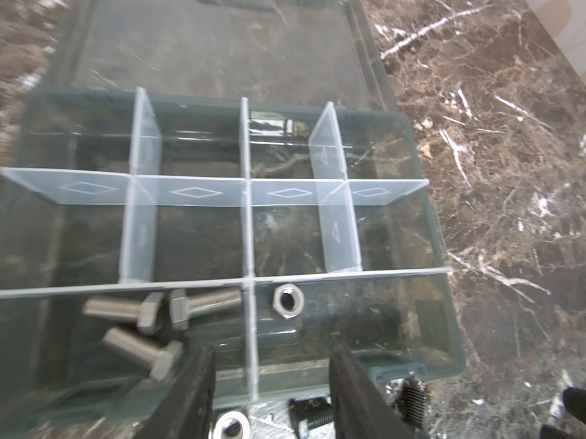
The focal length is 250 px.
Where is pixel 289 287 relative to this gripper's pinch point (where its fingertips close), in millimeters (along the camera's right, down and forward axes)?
(6, 0, 103)

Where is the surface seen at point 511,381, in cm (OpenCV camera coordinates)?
(19.8, 13.8, 24.4)

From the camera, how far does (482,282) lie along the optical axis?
0.868 feet

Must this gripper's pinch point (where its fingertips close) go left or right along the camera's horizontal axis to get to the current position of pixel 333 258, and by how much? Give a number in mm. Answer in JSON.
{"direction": "right", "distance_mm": 42}

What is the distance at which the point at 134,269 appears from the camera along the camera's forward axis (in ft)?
0.484

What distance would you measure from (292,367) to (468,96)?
0.369 m

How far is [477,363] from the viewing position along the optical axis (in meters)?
0.240

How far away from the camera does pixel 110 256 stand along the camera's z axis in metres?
0.181

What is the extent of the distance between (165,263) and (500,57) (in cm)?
50.0

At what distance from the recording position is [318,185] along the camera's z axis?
0.188m

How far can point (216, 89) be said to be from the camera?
9.64 inches

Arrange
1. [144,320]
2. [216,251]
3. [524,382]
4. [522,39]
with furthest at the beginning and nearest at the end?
[522,39]
[524,382]
[216,251]
[144,320]

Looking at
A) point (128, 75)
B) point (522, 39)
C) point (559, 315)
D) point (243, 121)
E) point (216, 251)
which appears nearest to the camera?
point (243, 121)

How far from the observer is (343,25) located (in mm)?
314

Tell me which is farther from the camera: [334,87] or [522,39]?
[522,39]

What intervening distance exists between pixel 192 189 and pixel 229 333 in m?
0.107

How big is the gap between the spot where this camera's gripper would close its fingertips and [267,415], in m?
0.125

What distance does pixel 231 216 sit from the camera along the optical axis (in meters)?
0.214

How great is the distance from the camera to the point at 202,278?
7.64 inches

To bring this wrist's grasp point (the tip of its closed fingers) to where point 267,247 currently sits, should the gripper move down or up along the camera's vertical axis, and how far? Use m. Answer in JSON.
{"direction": "up", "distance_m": 0.028}

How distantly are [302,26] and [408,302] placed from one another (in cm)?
30.8

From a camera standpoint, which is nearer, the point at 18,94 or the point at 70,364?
the point at 70,364

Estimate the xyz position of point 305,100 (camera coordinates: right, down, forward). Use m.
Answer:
(0.012, -0.120, 0.269)

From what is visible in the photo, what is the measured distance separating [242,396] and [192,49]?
29.6cm

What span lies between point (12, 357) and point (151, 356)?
79 millimetres

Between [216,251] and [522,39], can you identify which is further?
[522,39]

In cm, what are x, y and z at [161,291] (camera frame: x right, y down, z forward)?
(-9.4, 4.8, 16.9)
